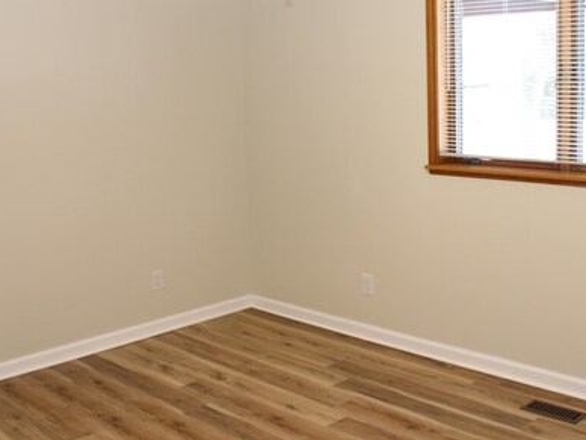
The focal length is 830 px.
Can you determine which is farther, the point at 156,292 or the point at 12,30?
the point at 156,292

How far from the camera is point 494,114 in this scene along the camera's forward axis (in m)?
4.07

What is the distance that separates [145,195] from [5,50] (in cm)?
114

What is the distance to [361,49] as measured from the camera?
14.8 feet

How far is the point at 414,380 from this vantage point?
413 centimetres

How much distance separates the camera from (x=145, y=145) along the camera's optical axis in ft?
15.8

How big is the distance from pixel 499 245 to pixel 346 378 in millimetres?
1016

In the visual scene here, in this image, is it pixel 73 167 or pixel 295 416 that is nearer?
pixel 295 416

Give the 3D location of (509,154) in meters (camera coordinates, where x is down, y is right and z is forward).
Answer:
(-0.32, 1.07, 4.02)

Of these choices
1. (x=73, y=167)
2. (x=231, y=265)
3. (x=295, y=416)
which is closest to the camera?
(x=295, y=416)

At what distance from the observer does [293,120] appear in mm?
4989

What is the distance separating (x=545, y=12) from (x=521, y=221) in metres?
0.98

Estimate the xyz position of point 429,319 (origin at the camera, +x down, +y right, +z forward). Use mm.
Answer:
(537, 737, 4442)

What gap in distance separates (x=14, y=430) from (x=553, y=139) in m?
2.79

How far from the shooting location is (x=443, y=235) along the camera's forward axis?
4.30 meters

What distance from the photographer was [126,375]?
4.35 m

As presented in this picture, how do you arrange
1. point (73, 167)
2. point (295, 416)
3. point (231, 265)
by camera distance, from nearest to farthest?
1. point (295, 416)
2. point (73, 167)
3. point (231, 265)

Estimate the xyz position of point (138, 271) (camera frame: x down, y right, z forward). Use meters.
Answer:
(0.30, -0.91, 4.90)

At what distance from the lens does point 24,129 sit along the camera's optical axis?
14.2ft

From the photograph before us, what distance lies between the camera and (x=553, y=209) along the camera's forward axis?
3.82 meters

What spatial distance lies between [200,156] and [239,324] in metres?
1.06

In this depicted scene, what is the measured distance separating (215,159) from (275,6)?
39.8 inches

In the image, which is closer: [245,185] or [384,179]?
[384,179]
